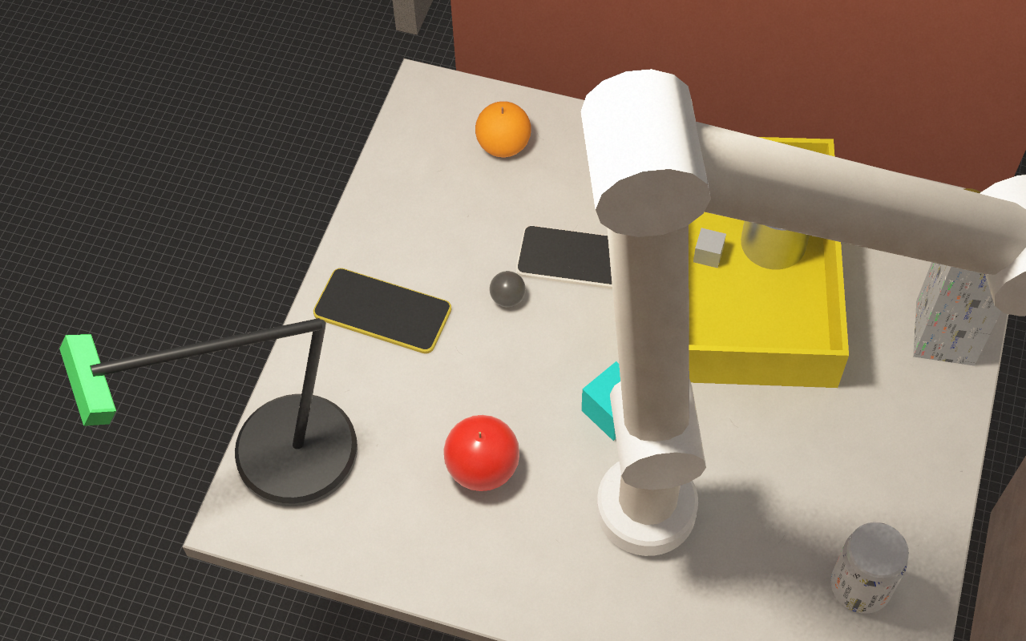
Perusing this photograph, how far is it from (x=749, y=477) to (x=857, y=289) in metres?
0.285

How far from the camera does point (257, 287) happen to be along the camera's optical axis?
2828mm

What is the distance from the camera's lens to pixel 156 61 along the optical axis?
3.118 meters

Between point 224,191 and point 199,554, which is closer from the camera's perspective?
point 199,554

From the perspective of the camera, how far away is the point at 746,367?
66.95 inches

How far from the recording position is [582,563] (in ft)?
5.336

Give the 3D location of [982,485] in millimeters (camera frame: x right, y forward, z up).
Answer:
(805, 2593, -282)

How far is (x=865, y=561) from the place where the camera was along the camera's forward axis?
1513 mm

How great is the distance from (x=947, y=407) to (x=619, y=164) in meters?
0.808

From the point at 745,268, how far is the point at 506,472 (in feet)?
1.336

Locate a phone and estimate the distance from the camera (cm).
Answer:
(564, 256), 182.0 cm

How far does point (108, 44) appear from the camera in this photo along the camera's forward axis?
10.315 ft

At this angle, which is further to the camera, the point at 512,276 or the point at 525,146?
the point at 525,146

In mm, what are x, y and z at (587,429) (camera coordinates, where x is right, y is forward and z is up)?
(85, 1710, -123)

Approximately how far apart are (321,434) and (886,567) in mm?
627

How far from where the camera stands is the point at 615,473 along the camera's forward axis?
1.642 metres

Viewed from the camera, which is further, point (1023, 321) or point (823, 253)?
point (1023, 321)

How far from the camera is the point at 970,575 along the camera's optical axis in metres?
2.509

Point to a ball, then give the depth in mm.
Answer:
(507, 288), 1761 mm
